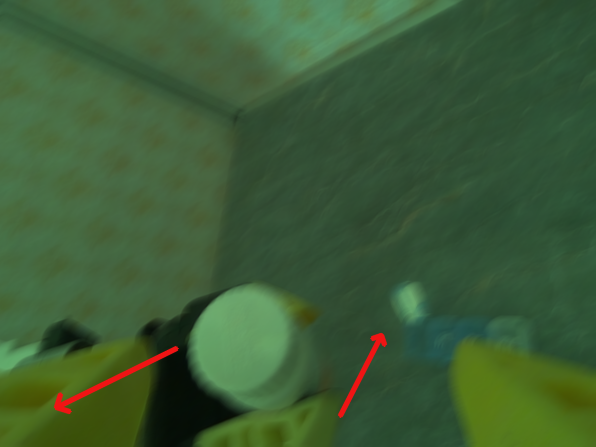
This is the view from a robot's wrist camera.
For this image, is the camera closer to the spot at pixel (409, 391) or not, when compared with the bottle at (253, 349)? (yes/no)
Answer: no
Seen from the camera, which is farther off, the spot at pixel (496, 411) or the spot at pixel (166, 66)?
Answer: the spot at pixel (166, 66)
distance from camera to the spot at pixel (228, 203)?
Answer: approx. 777 millimetres
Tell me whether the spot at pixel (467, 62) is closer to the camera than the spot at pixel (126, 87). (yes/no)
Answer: yes
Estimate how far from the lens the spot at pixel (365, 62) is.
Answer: approx. 550 millimetres
